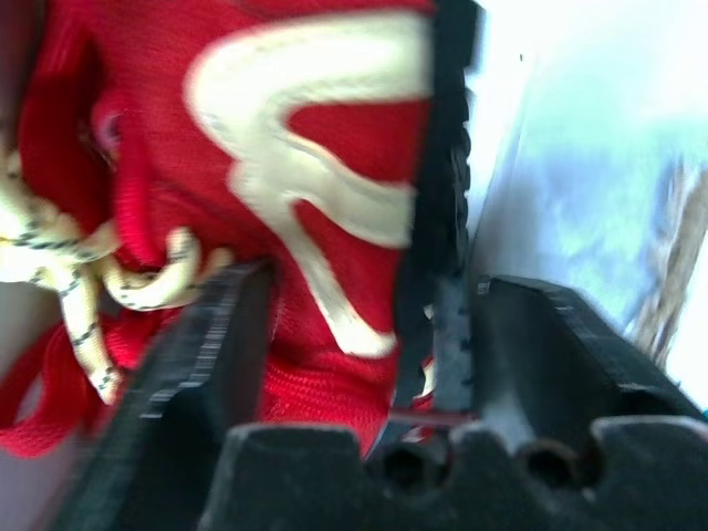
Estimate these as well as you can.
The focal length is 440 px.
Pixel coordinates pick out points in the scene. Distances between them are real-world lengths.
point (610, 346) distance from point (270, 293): 6.9 centimeters.
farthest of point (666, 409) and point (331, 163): Point (331, 163).
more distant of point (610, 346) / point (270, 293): Point (270, 293).
